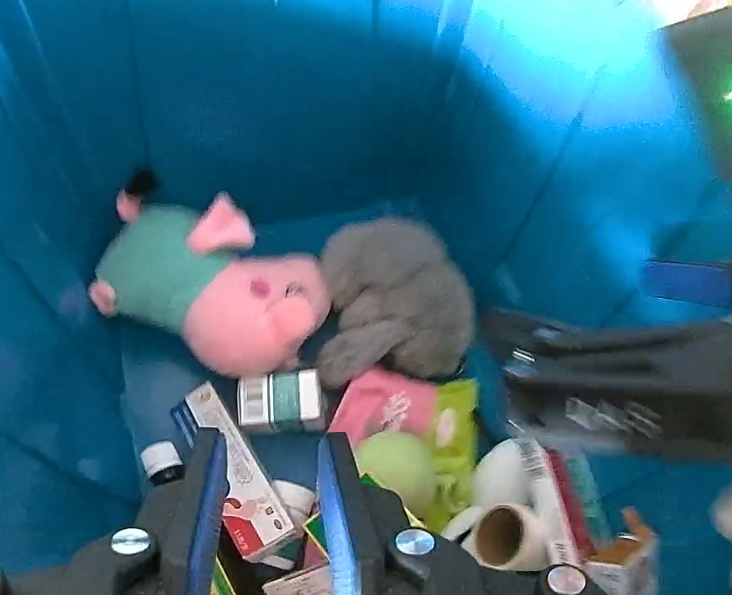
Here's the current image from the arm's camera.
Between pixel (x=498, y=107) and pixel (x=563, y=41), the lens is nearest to pixel (x=563, y=41).
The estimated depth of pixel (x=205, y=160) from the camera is 344 mm.
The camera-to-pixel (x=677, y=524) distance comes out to 245 mm.
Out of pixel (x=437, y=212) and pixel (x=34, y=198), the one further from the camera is pixel (x=437, y=212).
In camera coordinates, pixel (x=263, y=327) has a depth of 322 mm.
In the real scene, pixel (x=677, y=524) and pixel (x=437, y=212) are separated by 320 mm, point to point.
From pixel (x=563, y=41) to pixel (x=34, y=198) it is 326 mm.
